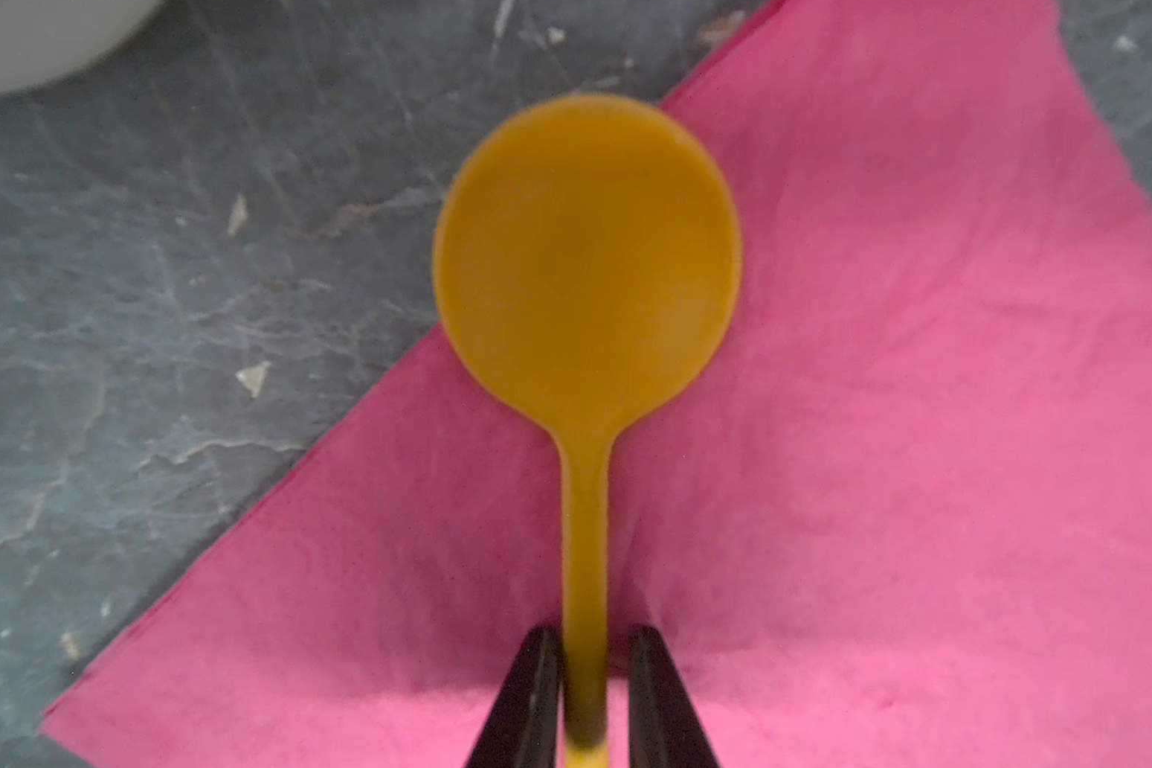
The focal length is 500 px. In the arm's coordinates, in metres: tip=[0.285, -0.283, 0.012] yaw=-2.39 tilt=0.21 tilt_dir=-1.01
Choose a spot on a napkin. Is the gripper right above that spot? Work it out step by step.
Napkin: at (954, 510)
Going straight down, the gripper lands at: (584, 663)
Gap right in the picture: about 0.066 m
Gap up in the picture: about 0.028 m
Picture right, in the arm's axes = (cos(yaw), sin(yaw)) = (cos(-2.39), sin(-2.39)) = (-0.731, -0.683)
Picture up, in the arm's axes = (-sin(yaw), cos(yaw)) = (0.683, -0.731)
Move = gap right * picture right + gap up * picture up = 0.066 * (-0.731, -0.683) + 0.028 * (0.683, -0.731) = (-0.029, -0.066) m
New position = tip + move = (0.285, -0.283) + (-0.029, -0.066) = (0.256, -0.349) m
Length of the move = sqrt((-0.029)^2 + (-0.066)^2) = 0.072 m
Lined up (within 0.02 m)? 0.072 >= 0.02, so no
